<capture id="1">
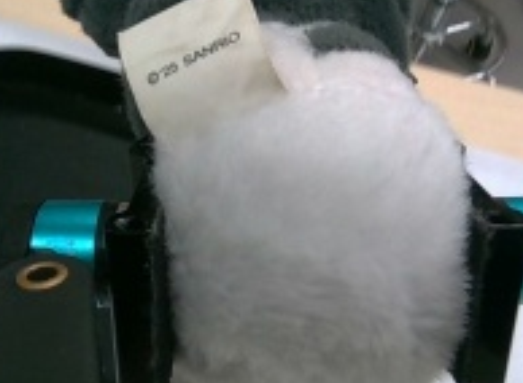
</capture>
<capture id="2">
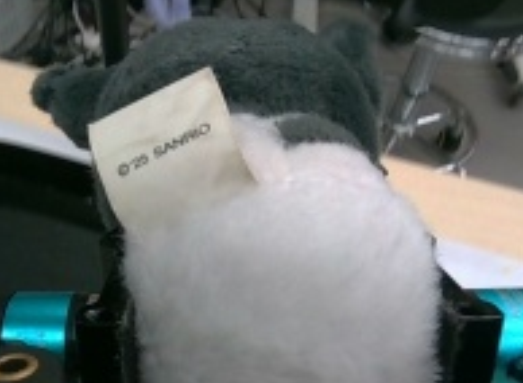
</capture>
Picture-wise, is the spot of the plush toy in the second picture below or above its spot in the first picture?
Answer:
below
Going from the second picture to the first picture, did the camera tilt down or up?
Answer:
down
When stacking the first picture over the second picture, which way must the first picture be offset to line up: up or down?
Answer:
down
